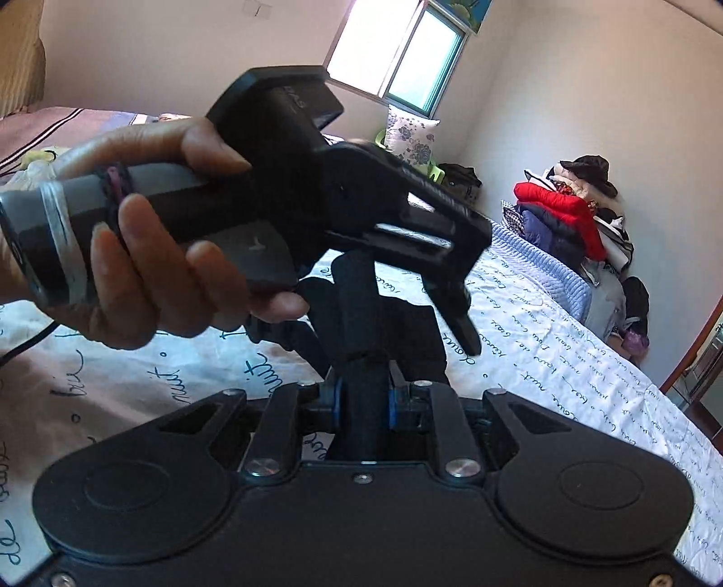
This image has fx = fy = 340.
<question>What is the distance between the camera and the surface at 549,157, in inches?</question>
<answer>91.6 in</answer>
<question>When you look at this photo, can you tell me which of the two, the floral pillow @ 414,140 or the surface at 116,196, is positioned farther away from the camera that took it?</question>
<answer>the floral pillow @ 414,140</answer>
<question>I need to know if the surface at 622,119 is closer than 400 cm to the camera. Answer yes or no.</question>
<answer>yes</answer>
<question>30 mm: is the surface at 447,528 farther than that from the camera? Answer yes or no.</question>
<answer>yes</answer>
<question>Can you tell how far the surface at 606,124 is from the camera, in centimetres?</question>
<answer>192.8 cm</answer>
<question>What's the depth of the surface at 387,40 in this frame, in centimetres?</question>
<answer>208.1 cm</answer>
